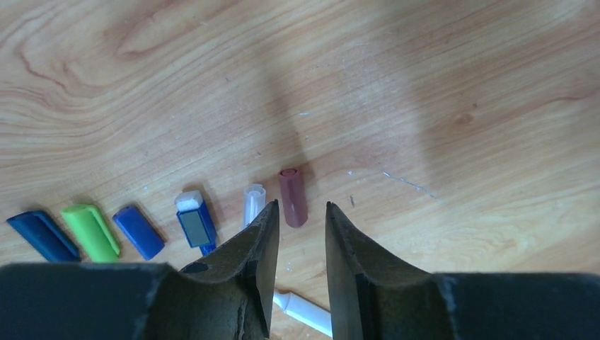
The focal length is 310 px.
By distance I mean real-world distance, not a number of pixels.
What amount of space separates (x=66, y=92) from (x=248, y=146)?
8.9 cm

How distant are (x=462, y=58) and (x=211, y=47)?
0.385 ft

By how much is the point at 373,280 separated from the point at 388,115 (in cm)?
11.1

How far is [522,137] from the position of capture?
161mm

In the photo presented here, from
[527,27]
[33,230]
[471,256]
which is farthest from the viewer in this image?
[471,256]

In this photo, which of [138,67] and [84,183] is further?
[84,183]

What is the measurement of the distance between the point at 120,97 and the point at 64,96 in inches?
1.05

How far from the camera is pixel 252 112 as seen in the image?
0.494 ft

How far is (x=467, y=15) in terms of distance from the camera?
0.449 ft

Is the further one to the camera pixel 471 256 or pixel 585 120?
pixel 471 256

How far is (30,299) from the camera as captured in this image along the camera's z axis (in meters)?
0.032

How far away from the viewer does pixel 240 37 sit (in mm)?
137

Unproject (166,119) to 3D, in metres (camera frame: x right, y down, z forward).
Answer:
(-0.069, -0.026, 0.150)

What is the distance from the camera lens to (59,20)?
132 mm

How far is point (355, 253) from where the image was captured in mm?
87

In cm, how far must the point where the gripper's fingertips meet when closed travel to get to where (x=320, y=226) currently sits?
3.3

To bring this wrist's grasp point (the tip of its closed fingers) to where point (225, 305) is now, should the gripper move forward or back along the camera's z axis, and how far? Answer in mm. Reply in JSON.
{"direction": "back", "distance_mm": 100}

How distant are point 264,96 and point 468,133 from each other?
0.349 feet

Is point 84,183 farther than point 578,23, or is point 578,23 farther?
point 84,183

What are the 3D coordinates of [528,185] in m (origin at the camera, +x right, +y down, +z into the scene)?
(0.127, 0.007, 0.172)

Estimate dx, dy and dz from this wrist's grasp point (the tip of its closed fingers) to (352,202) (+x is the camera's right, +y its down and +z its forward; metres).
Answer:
(0.028, 0.000, 0.023)

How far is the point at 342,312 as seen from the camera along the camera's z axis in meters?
0.084

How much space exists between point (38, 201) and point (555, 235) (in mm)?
302

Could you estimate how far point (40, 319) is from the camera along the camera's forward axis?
3.1 centimetres

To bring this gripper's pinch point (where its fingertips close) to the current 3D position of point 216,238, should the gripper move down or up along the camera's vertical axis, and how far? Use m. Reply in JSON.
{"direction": "down", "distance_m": 0.021}

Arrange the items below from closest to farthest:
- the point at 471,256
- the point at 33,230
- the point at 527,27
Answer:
the point at 527,27, the point at 33,230, the point at 471,256

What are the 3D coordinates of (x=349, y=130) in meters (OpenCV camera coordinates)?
(0.023, -0.021, 0.156)
